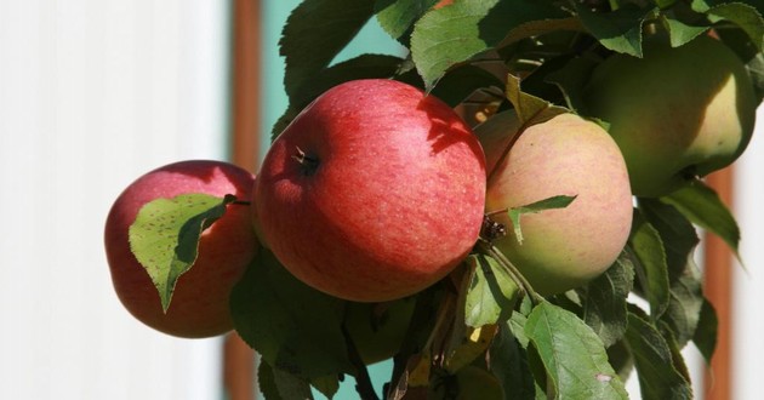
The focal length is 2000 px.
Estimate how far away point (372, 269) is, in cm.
64.7
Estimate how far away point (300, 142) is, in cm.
67.1
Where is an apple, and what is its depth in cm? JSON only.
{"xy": [372, 190], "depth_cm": 64.5}
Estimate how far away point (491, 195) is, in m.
0.681
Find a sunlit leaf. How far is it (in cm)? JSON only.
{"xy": [172, 236], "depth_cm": 68.6}
